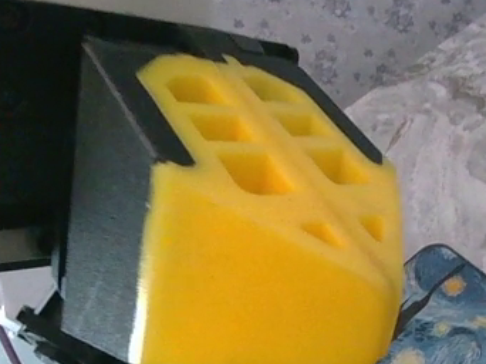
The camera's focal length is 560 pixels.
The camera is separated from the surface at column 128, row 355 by 0.09 m.
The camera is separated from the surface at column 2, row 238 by 0.13 m.
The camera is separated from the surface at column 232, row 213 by 0.08 m.
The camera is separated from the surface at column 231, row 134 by 0.10 m.
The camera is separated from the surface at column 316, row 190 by 0.09 m.
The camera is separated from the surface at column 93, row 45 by 0.10 m.
